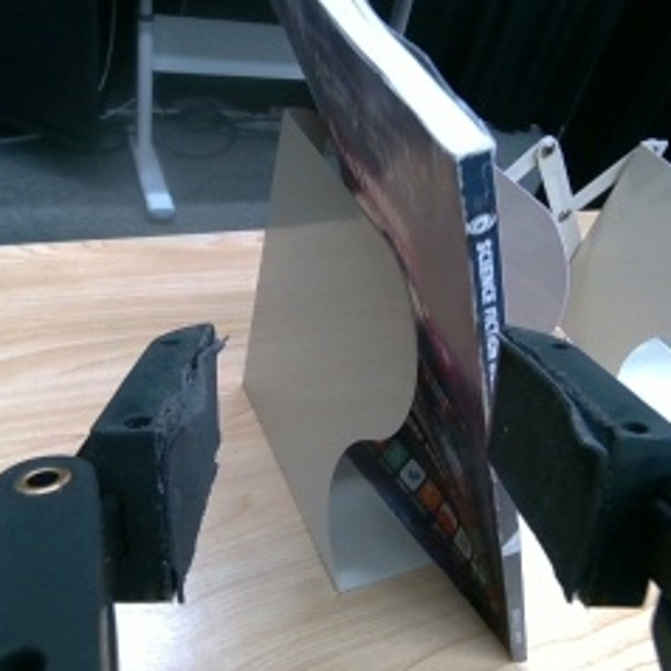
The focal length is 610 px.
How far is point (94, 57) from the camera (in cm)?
141.5
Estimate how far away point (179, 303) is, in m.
0.413
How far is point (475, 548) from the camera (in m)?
0.279
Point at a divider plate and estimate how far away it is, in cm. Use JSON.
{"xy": [319, 351], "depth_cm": 26.4}
